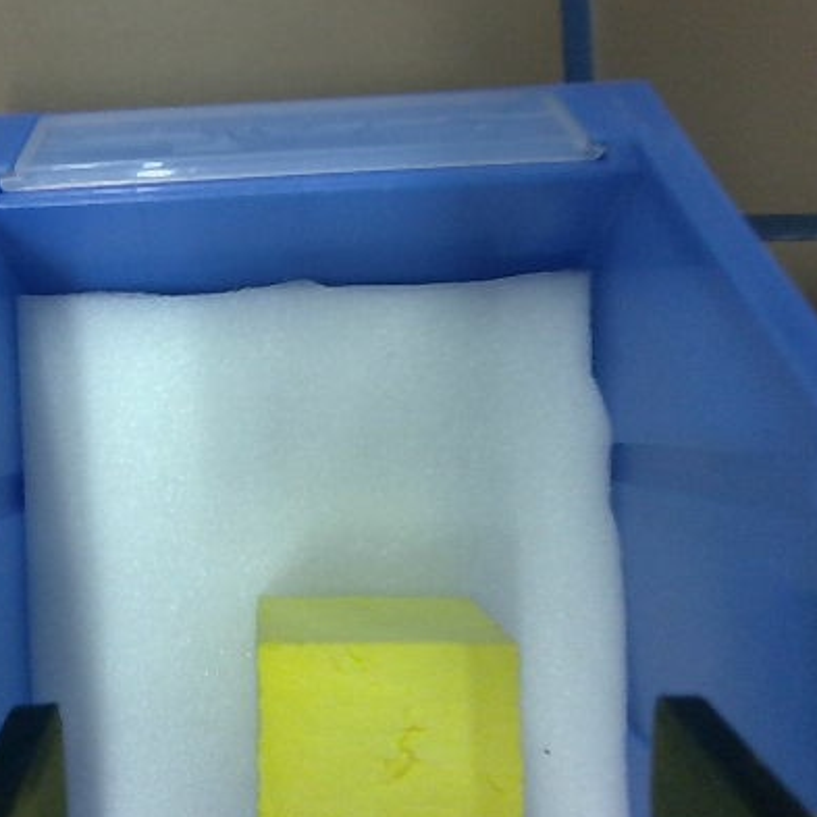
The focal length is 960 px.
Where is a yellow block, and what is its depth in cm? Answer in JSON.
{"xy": [389, 730], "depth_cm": 21.4}
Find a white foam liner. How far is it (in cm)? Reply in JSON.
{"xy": [294, 441], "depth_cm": 27.8}
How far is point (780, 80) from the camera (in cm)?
31.8
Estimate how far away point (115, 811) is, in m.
0.271
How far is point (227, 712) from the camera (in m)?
0.274
